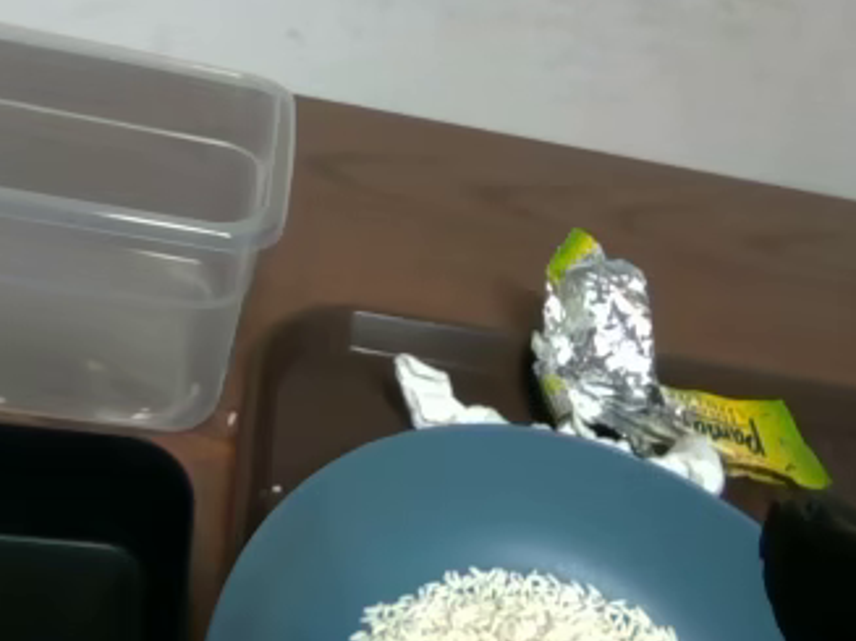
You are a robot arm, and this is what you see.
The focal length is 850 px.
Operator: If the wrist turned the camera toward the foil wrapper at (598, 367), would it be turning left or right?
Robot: right
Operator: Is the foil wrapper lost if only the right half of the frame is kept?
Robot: no
